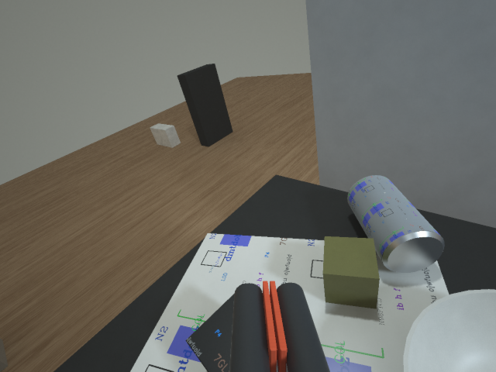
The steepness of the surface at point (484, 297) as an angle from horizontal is 67°.
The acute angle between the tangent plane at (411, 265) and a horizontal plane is 90°.
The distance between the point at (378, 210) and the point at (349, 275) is 9.9 cm.
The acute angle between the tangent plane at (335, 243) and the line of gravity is 90°.
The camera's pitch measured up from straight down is 57°.
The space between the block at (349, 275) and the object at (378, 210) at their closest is 0.5 cm.
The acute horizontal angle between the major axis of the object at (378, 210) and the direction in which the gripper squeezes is 89°.
